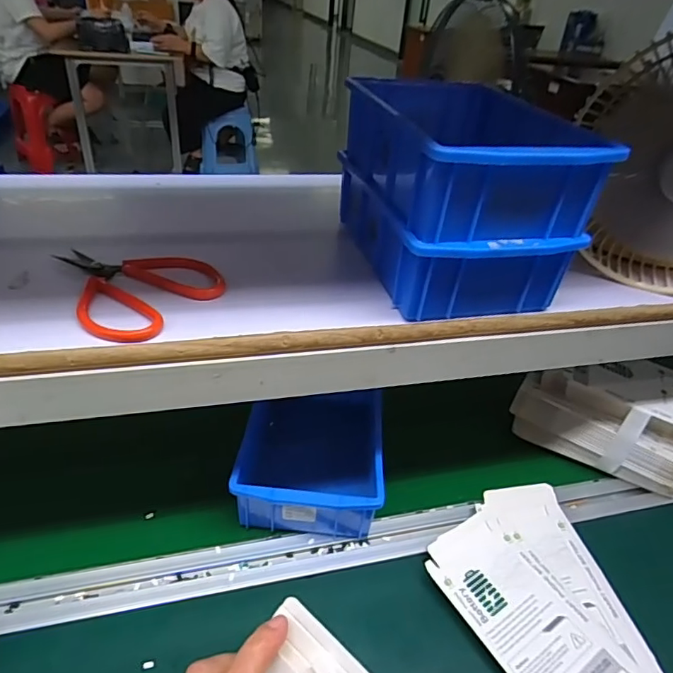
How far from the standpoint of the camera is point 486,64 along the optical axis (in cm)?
95.9

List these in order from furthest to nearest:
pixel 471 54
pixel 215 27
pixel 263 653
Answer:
pixel 215 27 → pixel 471 54 → pixel 263 653

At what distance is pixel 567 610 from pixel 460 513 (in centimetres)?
11.6

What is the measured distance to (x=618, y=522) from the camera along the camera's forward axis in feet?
2.960

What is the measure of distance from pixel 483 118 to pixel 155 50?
2.394 m

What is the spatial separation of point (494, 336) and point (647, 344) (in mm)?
146

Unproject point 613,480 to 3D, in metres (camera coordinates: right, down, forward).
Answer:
(0.301, 0.156, 0.558)

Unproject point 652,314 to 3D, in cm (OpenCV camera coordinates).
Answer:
(25.8, -1.8, 42.1)

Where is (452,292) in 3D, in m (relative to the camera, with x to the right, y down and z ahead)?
(0.080, -0.030, 0.353)

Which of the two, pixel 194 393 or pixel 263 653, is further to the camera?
pixel 194 393

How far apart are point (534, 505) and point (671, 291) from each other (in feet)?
0.763

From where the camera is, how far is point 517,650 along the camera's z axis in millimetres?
396

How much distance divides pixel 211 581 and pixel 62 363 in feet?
0.761

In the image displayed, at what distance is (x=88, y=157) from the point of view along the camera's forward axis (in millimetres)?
2413

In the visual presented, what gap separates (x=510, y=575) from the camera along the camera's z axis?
0.440 m

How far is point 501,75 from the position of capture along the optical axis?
95.3 centimetres

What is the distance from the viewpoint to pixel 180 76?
95.40 inches

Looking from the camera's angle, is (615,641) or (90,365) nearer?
(90,365)

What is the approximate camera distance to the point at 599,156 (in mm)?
303

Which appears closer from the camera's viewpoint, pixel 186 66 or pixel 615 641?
pixel 615 641

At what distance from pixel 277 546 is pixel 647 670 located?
30.8cm

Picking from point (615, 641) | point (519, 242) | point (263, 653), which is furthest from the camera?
point (615, 641)

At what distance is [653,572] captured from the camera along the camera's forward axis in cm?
89.0
